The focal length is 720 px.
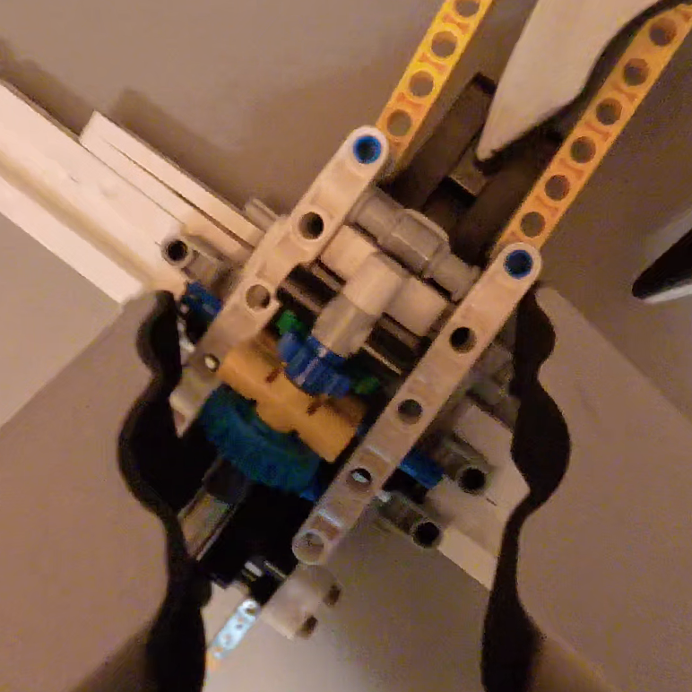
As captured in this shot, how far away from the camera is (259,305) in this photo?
5.27 inches

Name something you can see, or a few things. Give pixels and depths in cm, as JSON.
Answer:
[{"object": "brick model", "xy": [358, 261], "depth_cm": 12.9}, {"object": "white wing panel", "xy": [13, 159], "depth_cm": 17.4}]

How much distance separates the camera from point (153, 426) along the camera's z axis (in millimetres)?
101

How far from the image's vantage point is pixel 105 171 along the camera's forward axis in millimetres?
168

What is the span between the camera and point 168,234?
16.8 cm

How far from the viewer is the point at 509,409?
6.47 inches

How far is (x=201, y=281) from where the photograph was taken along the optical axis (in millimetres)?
161

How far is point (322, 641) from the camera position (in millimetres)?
174
